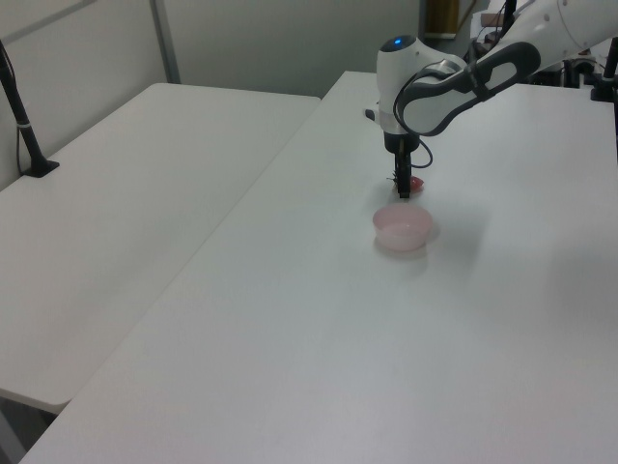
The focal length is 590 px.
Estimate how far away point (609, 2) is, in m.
0.845
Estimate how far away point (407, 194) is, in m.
1.281
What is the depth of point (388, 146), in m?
1.234
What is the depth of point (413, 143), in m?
1.220
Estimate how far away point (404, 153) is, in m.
1.227
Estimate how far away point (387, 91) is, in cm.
113.3
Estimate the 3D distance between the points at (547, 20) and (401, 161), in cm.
41.8
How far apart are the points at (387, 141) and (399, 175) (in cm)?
7.4
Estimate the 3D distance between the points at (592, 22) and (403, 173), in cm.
45.9
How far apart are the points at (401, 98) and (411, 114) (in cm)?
4.1
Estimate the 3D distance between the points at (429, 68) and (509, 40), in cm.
17.3
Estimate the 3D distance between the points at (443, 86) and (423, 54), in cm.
11.7
